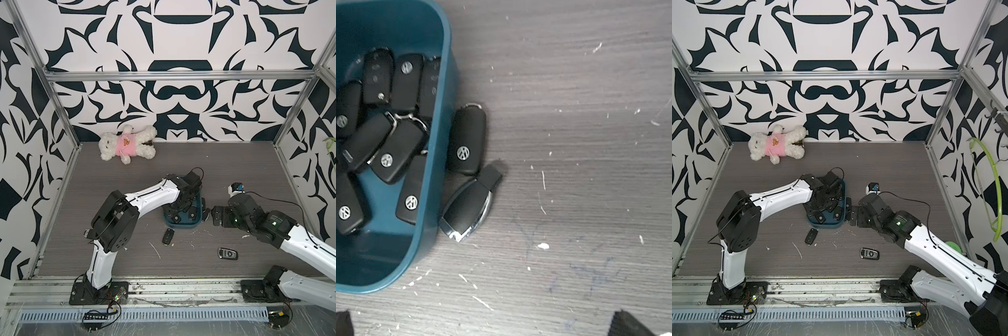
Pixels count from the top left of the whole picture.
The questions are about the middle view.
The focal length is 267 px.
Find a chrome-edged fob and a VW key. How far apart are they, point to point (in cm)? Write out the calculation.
Chrome-edged fob: at (470, 206), depth ≈ 24.8 cm
VW key: at (466, 139), depth ≈ 26.0 cm
Difference across the image ≈ 6.0 cm
Depth difference = 26.0 − 24.8 = 1.2 cm
Straight-line distance = √(difference across the image² + depth difference²) = √(6.0² + 1.2²) = 6.1 cm
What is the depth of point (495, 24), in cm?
29.7
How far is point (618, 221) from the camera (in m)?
0.231
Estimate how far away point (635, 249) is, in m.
0.224
